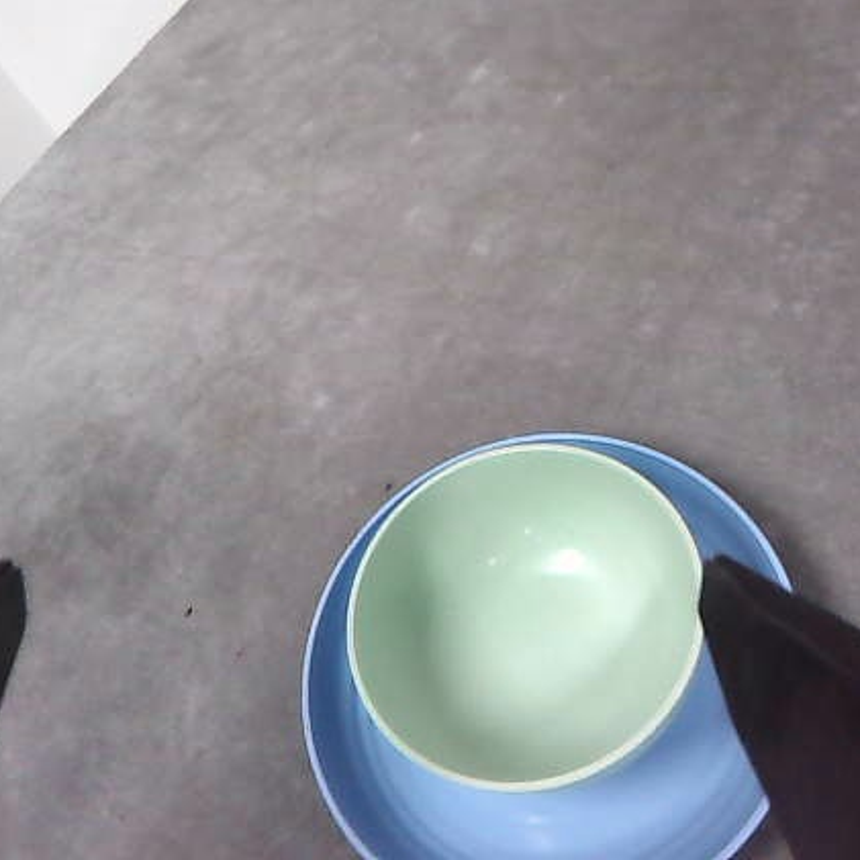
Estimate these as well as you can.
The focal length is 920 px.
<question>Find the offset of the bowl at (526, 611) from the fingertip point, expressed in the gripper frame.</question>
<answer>7.0cm to the right, 16.9cm down, 22.7cm forward</answer>
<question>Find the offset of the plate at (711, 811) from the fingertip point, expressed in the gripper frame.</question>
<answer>12.2cm to the right, 19.1cm down, 14.1cm forward</answer>
